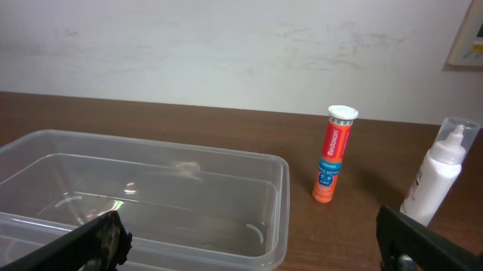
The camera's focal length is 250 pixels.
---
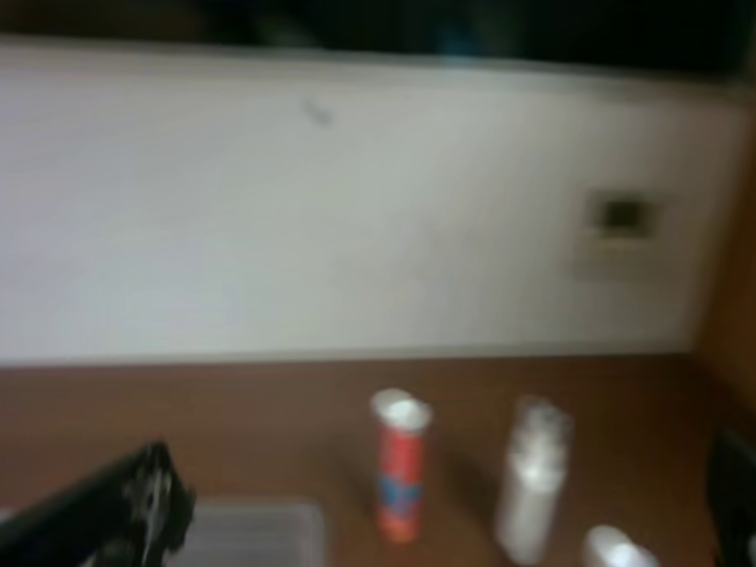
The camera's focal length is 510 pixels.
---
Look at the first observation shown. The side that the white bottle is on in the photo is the right.
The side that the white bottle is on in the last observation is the right.
